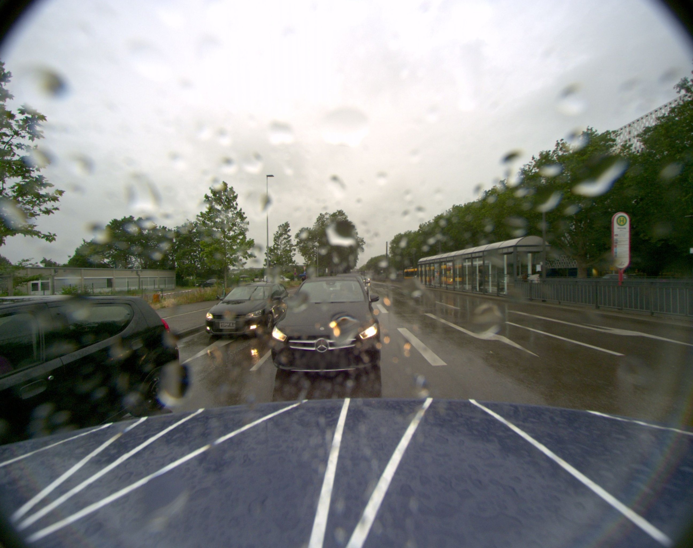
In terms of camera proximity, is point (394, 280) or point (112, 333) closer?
point (112, 333)

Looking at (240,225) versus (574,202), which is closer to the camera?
(240,225)

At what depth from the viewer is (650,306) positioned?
6.72 meters

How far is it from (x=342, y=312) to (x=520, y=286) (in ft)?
36.3

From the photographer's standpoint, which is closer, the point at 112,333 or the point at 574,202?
the point at 112,333

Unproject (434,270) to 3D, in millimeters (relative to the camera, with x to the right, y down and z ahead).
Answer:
(8183, -621, 22954)

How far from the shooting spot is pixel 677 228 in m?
25.5

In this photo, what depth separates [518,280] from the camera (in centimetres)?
1212

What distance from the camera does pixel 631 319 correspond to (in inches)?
273

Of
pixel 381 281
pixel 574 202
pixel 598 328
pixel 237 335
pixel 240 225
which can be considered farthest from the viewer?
pixel 381 281

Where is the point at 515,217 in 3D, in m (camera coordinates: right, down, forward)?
(24.89, -8.79, 36.05)

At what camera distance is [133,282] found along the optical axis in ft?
146

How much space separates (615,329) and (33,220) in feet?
55.9

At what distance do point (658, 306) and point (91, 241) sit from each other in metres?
87.5

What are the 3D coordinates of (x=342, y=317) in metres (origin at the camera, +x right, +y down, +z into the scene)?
(-0.09, 0.72, 4.29)

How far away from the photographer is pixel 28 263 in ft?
55.4

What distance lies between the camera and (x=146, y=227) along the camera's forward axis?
5676cm

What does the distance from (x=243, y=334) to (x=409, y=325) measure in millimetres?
4923

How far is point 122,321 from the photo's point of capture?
2625 millimetres

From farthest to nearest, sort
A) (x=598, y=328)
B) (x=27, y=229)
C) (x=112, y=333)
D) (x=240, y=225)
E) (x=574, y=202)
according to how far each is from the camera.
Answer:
(x=574, y=202), (x=240, y=225), (x=27, y=229), (x=598, y=328), (x=112, y=333)

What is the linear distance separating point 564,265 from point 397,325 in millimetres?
79524

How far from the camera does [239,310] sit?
6140mm

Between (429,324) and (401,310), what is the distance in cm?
326
